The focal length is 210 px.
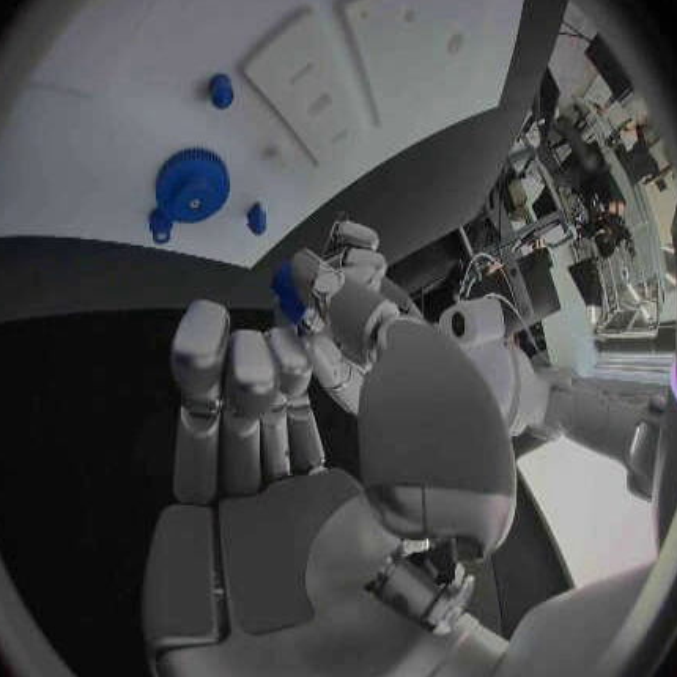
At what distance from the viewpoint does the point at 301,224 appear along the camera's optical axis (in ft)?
0.90

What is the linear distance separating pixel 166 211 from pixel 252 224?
0.09 meters

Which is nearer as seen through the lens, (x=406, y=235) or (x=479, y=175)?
(x=479, y=175)

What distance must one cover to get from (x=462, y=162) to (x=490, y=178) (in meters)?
0.14

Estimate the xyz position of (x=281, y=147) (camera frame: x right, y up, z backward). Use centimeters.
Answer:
(-4.7, 13.1, -15.0)

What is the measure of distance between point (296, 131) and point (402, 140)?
0.415 ft

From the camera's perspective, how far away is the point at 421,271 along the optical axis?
1316mm

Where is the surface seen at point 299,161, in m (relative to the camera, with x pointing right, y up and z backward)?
(-0.035, 0.135, -0.174)

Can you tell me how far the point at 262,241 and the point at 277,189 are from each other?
8.0cm

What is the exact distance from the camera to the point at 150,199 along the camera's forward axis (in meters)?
0.12

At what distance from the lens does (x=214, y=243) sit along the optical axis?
0.700ft

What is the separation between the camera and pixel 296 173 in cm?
18.7

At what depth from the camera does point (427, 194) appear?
331 mm

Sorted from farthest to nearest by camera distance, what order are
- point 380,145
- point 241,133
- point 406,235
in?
1. point 406,235
2. point 380,145
3. point 241,133

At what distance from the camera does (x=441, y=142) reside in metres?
0.21

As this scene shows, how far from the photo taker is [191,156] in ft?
0.35

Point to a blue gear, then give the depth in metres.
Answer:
(191, 181), 0.118 metres

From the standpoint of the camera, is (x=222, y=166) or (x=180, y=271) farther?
(x=180, y=271)
